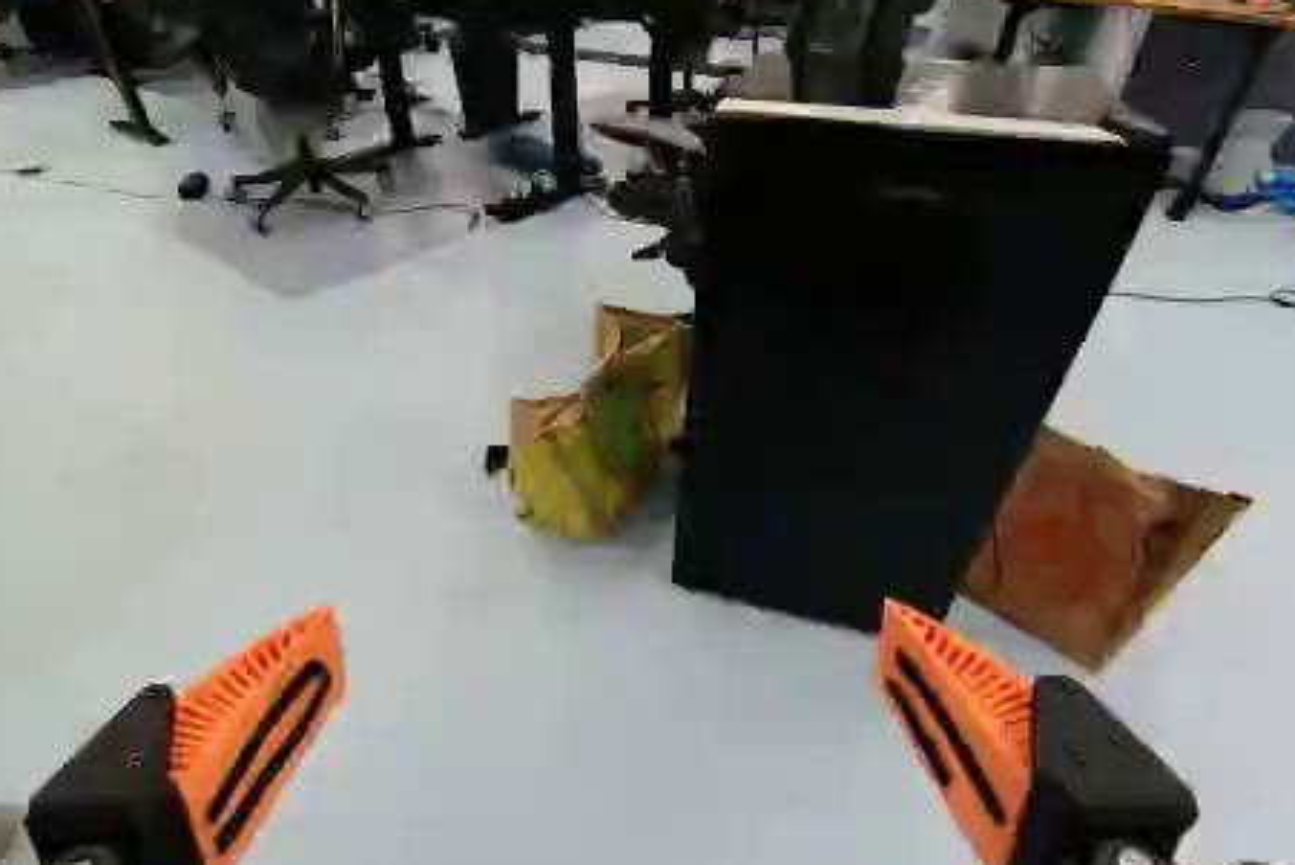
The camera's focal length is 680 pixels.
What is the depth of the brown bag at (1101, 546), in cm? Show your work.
Physical span ≈ 31.3 cm
Edge pixels: (1049, 642), (1143, 470)
Apparent span = √((1143 - 1049)² + (642 - 470)²) = 196 px
Depth = focal length × physical span / apparent span = 680 × 31.3 / 196 = 108.6 cm
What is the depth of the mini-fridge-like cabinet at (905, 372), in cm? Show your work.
Physical span ≈ 44.8 cm
Edge pixels: (692, 355), (1062, 385)
Apparent span = √((1062 - 692)² + (385 - 355)²) = 371 px
Depth = focal length × physical span / apparent span = 680 × 44.8 / 371 = 82.1 cm
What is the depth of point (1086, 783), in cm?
11.5
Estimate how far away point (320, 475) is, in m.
1.49
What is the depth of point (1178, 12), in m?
2.31
